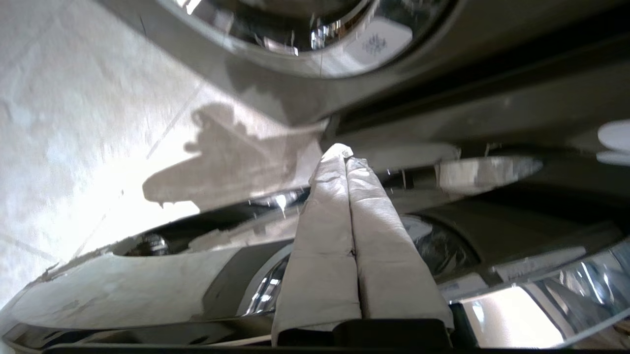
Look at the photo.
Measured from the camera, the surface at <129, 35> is 81.2cm away.
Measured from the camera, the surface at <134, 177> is 82.5cm away.
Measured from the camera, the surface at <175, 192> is 85.7cm away.
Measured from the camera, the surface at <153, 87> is 83.6cm away.
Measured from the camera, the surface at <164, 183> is 84.8cm away.
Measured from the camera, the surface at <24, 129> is 74.8cm away.
